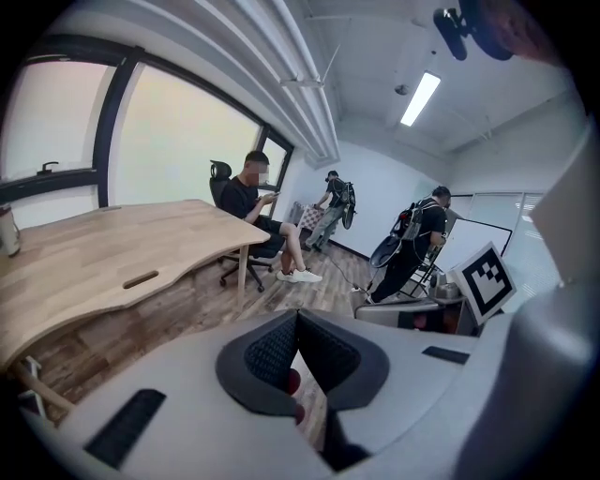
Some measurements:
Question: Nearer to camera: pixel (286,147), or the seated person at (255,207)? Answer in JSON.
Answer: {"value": "seated person at (255,207)"}

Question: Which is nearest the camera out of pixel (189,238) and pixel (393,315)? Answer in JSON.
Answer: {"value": "pixel (393,315)"}

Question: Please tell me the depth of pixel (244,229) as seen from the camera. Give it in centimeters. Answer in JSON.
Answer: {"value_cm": 82}

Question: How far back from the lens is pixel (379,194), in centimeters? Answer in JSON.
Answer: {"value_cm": 290}

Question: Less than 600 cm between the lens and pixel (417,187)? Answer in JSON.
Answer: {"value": true}

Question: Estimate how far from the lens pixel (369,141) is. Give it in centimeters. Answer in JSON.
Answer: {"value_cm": 270}

